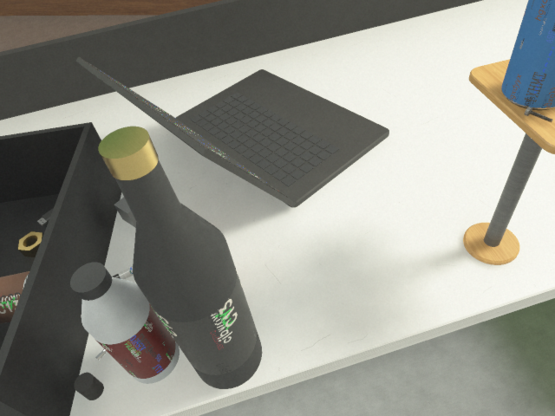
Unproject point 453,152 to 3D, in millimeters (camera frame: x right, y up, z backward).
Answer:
(271, 86, -641)

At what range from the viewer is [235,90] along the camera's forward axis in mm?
811

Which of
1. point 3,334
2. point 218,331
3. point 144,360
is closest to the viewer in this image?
point 218,331

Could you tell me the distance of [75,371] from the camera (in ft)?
1.522

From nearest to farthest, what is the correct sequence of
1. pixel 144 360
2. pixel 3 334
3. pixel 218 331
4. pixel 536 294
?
1. pixel 218 331
2. pixel 144 360
3. pixel 536 294
4. pixel 3 334

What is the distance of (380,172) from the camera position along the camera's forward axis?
24.78 inches

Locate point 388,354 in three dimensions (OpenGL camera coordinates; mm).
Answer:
(356, -470, -1336)

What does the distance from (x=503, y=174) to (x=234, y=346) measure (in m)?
0.456

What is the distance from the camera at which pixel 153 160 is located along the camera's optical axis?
0.823 feet

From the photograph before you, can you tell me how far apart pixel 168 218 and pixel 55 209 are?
0.274 m

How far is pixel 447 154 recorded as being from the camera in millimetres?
639

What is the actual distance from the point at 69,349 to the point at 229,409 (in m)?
0.948

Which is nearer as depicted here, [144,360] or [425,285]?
[144,360]

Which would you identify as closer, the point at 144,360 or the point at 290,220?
the point at 144,360

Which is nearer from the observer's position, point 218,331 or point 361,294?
point 218,331

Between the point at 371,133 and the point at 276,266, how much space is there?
11.25 inches

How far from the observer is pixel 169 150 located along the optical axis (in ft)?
2.389

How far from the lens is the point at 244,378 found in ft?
1.430

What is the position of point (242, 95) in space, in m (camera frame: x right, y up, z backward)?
(-0.067, 0.214, -0.796)

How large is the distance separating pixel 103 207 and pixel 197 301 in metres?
0.346

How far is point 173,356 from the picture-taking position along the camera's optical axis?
45.6 cm

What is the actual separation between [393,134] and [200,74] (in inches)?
17.49

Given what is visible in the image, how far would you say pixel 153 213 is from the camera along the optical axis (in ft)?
0.885
